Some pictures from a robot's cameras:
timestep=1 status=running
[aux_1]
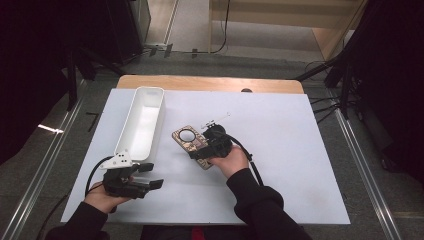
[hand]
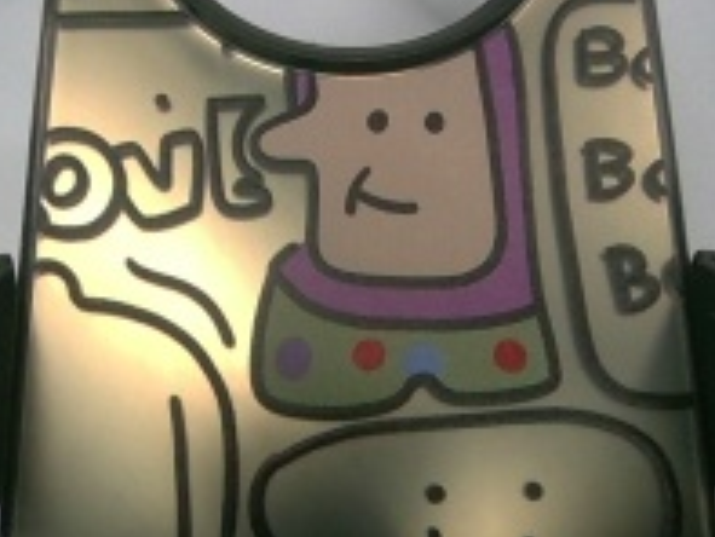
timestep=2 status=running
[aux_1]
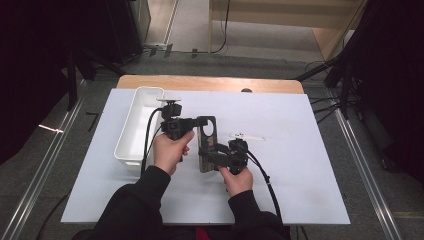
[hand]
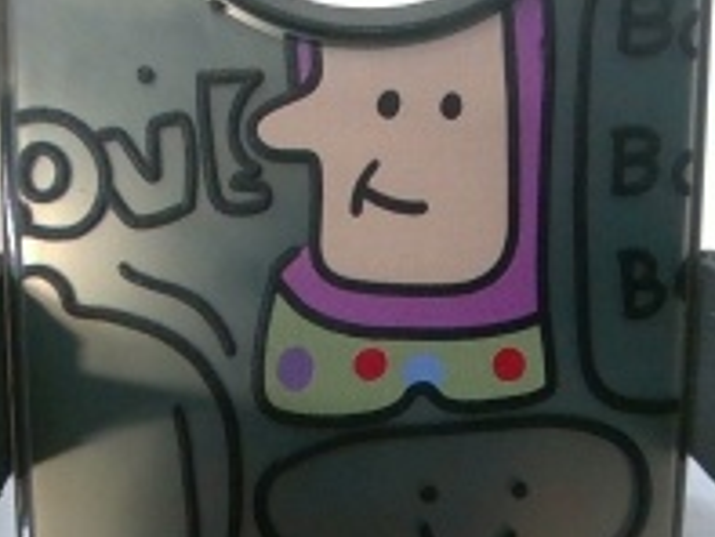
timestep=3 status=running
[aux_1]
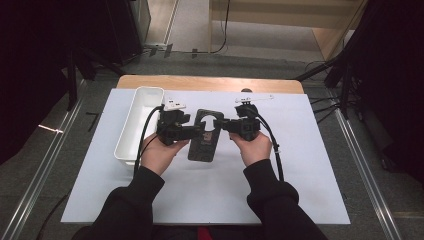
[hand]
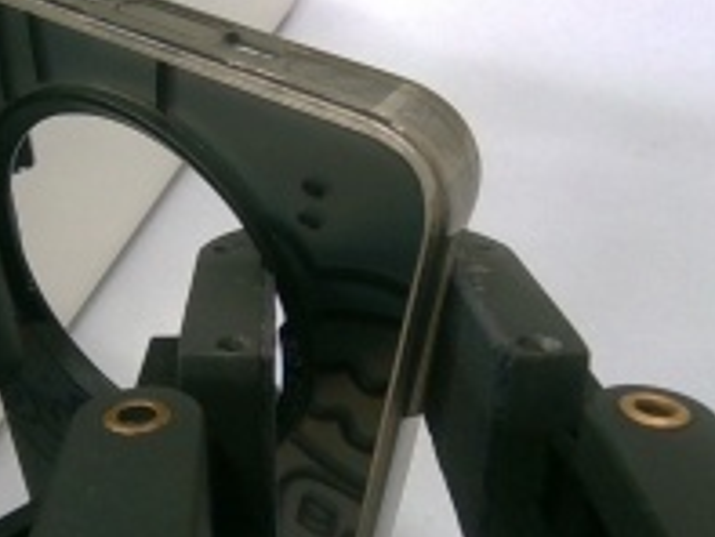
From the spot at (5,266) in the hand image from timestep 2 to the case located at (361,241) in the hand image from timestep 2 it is four centimetres.
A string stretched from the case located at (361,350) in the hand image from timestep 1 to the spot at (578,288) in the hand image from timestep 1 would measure two centimetres.
